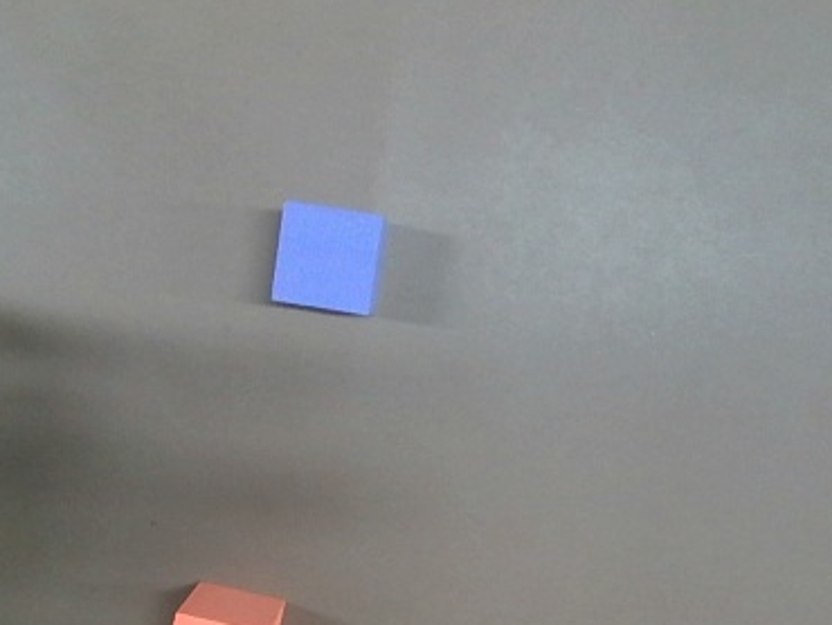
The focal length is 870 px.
<question>How broad is the blue block @ column 331, row 246?
a: 9 cm
b: 6 cm</question>
<answer>b</answer>
